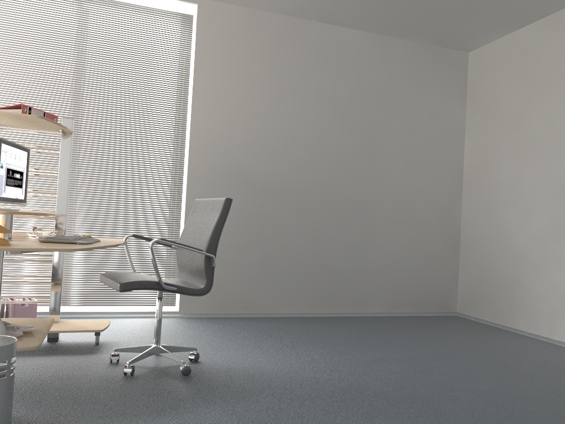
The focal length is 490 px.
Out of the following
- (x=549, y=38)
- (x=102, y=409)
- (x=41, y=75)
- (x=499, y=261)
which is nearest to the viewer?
(x=102, y=409)

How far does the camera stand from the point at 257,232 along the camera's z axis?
4.77 meters

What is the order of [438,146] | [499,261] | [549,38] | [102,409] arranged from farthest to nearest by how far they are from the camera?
[438,146] → [499,261] → [549,38] → [102,409]

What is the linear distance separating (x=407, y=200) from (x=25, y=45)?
156 inches

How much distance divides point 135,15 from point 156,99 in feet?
2.55

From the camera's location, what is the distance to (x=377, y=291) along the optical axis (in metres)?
5.19

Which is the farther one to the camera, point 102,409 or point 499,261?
point 499,261

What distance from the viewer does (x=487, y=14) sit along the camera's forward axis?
461 centimetres

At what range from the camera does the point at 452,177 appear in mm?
5515

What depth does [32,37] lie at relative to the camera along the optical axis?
420 cm

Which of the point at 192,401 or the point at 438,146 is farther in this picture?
the point at 438,146

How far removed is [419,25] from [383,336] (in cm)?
309

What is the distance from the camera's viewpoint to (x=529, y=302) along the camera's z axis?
4579 millimetres

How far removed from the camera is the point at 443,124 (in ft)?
18.0

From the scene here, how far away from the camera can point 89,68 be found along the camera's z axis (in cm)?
435

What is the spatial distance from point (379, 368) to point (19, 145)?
2.69 metres

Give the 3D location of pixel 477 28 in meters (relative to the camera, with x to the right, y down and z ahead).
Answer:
(1.97, -1.85, 4.95)

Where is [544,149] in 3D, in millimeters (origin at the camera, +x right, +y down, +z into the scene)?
(2421, -579, 4524)

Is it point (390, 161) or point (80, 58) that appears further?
point (390, 161)

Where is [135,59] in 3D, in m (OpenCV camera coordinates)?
(-1.34, -1.39, 4.47)

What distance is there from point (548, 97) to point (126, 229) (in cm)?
406

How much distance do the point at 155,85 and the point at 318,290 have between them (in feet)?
8.31

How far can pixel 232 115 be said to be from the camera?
15.4ft
